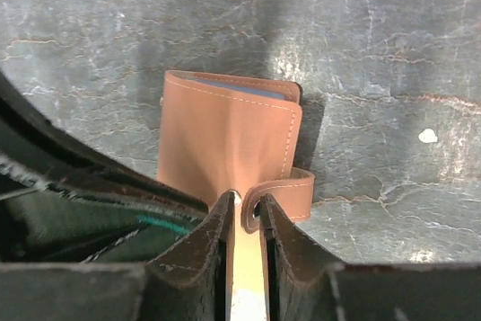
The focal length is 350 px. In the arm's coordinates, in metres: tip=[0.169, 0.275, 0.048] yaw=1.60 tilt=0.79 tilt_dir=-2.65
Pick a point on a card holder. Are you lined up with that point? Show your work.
Card holder: at (230, 128)
Going straight down, the gripper lands at: (246, 201)
Offset right in the image ≈ -0.015 m
Offset up in the image ≈ 0.029 m
Image right, in the arm's axes = (cos(yaw), sin(yaw)) = (cos(1.60), sin(1.60)) = (-0.029, 1.000)
Image up, in the arm's axes = (-sin(yaw), cos(yaw)) = (-1.000, -0.029)
Move = offset right × image right + offset up × image up = -0.015 × (-0.029, 1.000) + 0.029 × (-1.000, -0.029) = (-0.029, -0.016) m
Goal = tip + move = (0.169, 0.275) + (-0.029, -0.016) = (0.140, 0.259) m
Length of the move = √((-0.029)² + (-0.016)²) = 0.033 m
Lined up (within 0.02 m)? 0.033 ≥ 0.02, so no
